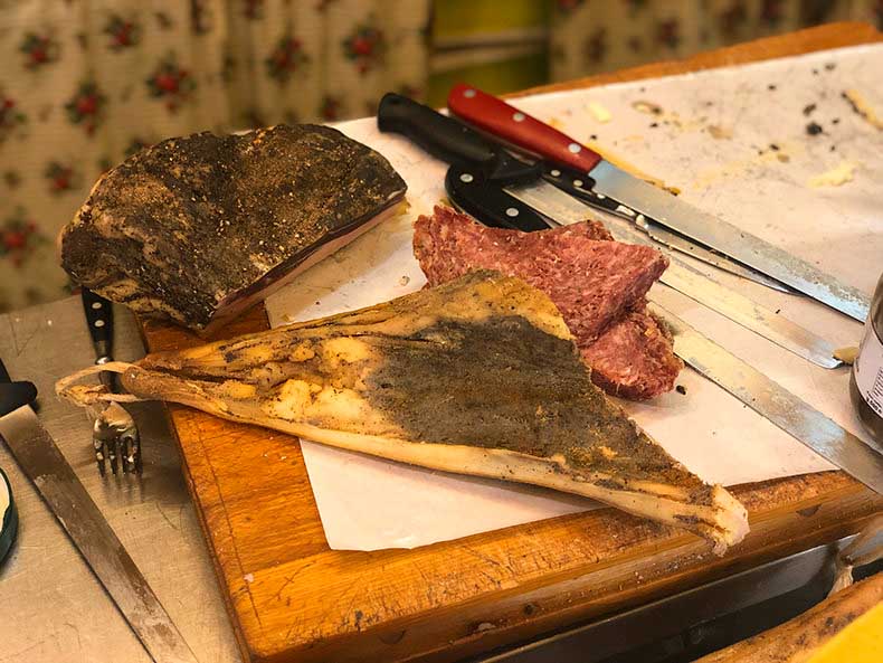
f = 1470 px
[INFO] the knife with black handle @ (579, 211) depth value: 1.037 m
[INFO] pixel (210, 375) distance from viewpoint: 0.882 m
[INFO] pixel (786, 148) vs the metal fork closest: the metal fork
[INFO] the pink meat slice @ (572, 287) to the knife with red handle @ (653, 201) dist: 0.162 m
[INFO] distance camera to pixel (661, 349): 0.902 m
